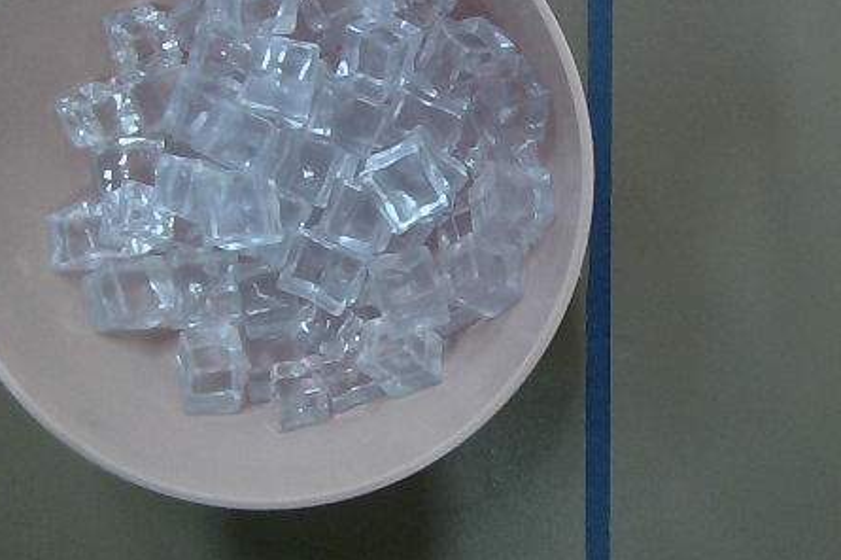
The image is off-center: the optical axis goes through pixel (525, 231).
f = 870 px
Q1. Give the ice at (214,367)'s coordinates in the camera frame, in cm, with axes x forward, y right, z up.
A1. (31.4, -11.2, -4.9)

